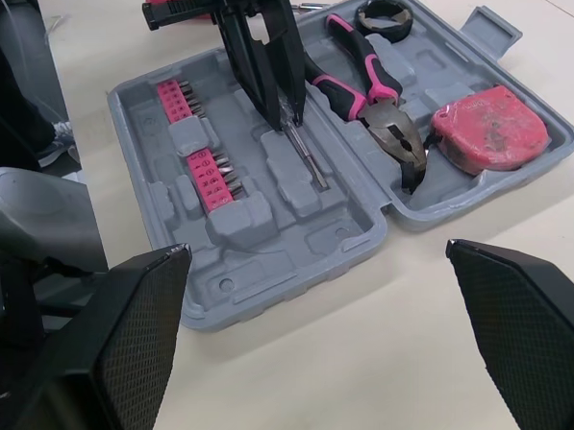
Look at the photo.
The distance between the lens and the spot at (474,86) is 25.8 cm.
In this photo, of the pink tape measure at (486,131) and the black tape roll at (386,17), the one closer to the camera is the pink tape measure.
Relative to the camera, the spot at (546,405) sits at a depth of 6.5 cm.
